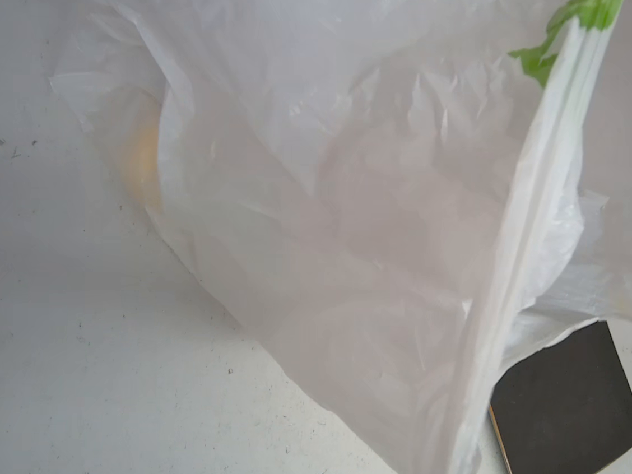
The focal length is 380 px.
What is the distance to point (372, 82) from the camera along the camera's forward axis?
148mm

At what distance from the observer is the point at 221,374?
11.08 inches

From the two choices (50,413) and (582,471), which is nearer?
(50,413)

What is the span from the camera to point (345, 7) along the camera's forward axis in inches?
6.05

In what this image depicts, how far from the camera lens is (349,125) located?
152 mm

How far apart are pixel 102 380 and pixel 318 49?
0.750 feet

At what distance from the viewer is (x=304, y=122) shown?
0.533 ft

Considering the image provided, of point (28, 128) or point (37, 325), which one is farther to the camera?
point (28, 128)

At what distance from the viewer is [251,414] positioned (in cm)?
27.6

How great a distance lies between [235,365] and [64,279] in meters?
0.115

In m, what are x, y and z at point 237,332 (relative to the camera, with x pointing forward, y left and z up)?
(0.294, 0.055, -0.069)

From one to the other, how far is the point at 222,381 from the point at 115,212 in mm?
132

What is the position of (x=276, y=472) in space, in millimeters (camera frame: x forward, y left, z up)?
(265, 27, -159)

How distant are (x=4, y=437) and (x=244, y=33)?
0.242 metres

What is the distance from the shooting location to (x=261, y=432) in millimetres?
273

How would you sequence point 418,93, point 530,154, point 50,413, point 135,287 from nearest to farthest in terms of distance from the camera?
point 530,154 < point 418,93 < point 50,413 < point 135,287

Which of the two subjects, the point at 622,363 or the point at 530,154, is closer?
the point at 530,154

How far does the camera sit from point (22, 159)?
0.997ft

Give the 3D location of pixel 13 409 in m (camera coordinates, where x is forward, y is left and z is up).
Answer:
(0.251, 0.167, -0.094)

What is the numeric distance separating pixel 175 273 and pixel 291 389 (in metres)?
0.115

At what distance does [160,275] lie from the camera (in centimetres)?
29.7

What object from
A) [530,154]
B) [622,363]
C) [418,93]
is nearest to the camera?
[530,154]

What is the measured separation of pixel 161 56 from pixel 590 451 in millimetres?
466
